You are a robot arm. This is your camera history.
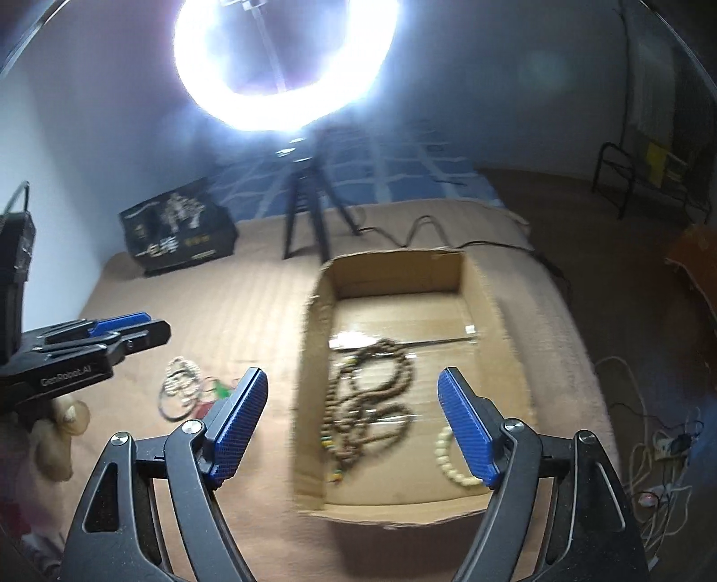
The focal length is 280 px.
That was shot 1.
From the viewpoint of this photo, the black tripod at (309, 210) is 34.0 cm away.
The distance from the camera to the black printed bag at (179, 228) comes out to 43.0 cm.
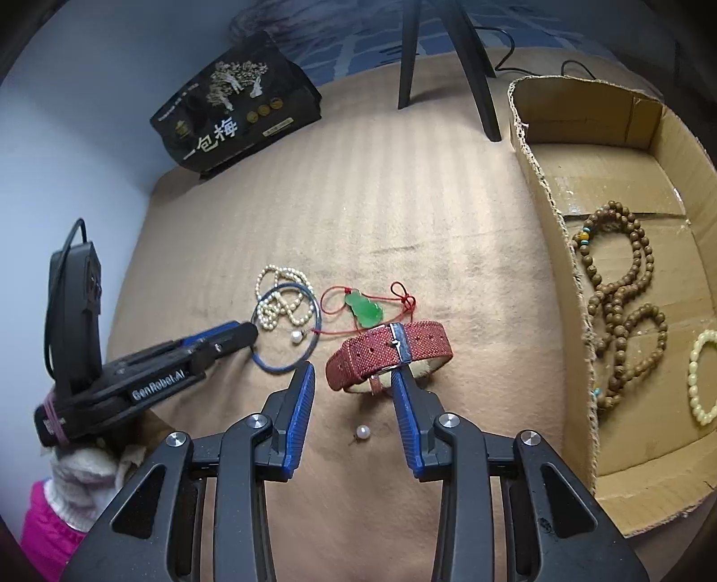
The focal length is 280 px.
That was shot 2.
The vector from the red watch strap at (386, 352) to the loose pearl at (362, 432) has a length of 7.0 cm.
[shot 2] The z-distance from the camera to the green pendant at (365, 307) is 18.5 cm.
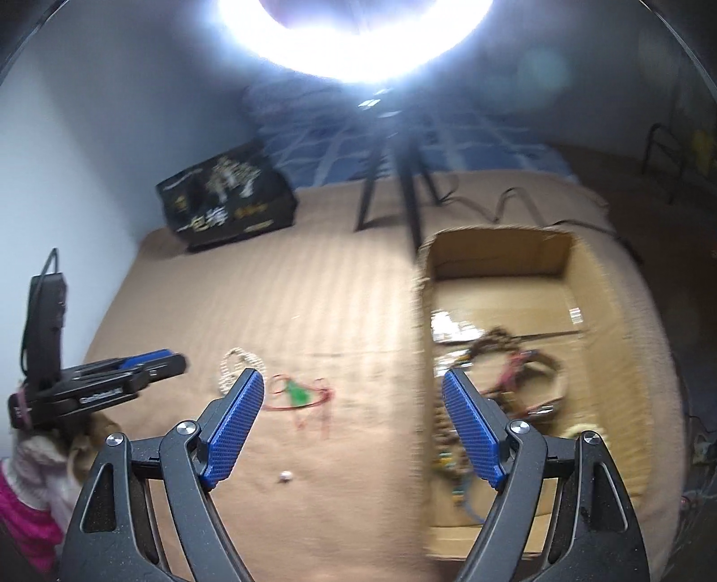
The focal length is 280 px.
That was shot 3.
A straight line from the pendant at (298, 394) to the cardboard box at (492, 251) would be 23.7 cm long.
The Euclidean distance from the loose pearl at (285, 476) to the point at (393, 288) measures 22.1 cm.
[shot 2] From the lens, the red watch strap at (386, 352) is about 11.6 cm away.
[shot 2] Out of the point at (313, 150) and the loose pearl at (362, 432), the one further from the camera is the point at (313, 150).
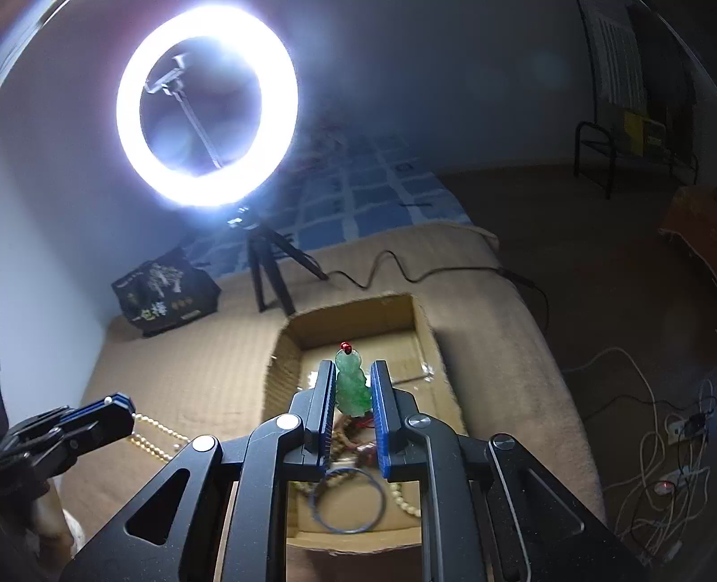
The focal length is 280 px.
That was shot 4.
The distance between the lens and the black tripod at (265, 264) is 36.7 cm.
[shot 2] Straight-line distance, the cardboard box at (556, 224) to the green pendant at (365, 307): 12.8 cm.
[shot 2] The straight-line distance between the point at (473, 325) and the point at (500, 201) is 9.5 cm.
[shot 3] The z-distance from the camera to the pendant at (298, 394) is 24.7 cm.
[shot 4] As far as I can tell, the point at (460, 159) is 143.3 cm from the camera.
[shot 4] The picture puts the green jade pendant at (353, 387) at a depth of 12.1 cm.
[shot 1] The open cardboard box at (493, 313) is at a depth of 23.8 cm.
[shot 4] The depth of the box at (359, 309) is 33.7 cm.
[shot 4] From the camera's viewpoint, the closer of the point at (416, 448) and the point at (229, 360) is the point at (416, 448).
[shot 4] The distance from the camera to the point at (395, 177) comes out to 80.3 cm.
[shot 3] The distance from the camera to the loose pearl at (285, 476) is 19.7 cm.
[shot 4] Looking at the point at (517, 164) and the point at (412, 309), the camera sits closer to the point at (412, 309).
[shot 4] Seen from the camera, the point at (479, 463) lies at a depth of 6.3 cm.
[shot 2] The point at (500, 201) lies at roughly 17.0 cm from the camera.
